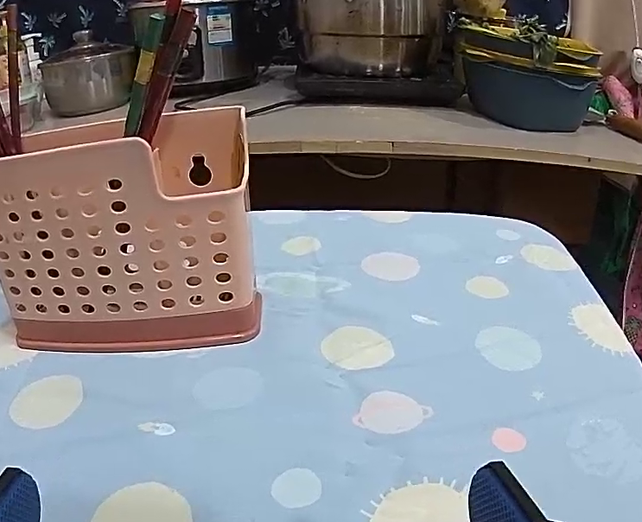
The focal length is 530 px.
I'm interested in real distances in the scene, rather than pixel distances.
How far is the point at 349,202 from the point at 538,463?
1.951 ft

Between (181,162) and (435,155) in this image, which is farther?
(435,155)

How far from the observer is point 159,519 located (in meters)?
0.227

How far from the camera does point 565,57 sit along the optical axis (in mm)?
698

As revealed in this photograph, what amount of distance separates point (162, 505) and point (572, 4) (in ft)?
3.930

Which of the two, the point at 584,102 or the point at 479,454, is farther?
the point at 584,102

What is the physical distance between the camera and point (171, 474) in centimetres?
25.3

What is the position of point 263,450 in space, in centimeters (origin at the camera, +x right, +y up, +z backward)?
(-2.9, -9.9, -26.8)

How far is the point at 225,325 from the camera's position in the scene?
1.158 feet

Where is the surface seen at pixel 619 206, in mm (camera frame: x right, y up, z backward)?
(528, 109, -841)

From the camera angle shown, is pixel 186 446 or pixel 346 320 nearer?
pixel 186 446

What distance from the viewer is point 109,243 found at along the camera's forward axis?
0.314 meters

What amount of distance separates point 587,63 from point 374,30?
0.343m

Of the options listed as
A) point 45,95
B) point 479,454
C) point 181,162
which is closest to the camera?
point 479,454

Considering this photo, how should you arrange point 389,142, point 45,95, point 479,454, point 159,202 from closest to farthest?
point 479,454
point 159,202
point 389,142
point 45,95

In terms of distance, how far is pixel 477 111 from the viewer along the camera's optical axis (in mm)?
864

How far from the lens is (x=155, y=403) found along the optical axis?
0.300 metres

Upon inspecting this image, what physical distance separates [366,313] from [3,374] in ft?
0.865

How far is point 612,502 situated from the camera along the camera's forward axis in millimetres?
228

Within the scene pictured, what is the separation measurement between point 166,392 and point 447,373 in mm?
174

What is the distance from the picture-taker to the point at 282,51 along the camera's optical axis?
120.6cm

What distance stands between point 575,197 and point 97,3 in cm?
112.0

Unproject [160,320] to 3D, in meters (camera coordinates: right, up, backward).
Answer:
(-0.107, -0.039, -0.345)
